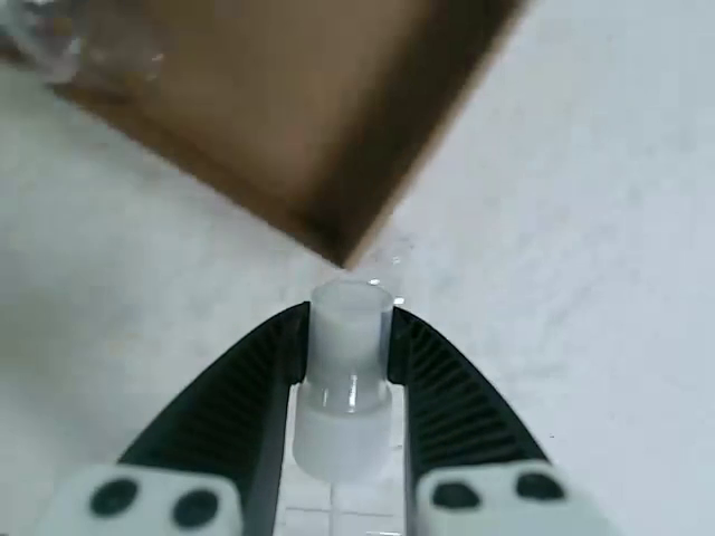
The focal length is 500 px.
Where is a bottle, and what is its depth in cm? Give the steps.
Position in the image: (346, 391)
Opposite edges: (339, 483), (350, 280)
Size in pixels = sqrt((350 - 339)^2 + (483 - 280)^2) = 203 px
Actual size ≈ 5.8 cm
Distance = focal length * actual size / size in pixels = 500 * 5.8 / 203 = 14.3 cm
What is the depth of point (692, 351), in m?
0.278
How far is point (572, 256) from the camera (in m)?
0.260
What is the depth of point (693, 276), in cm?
26.9
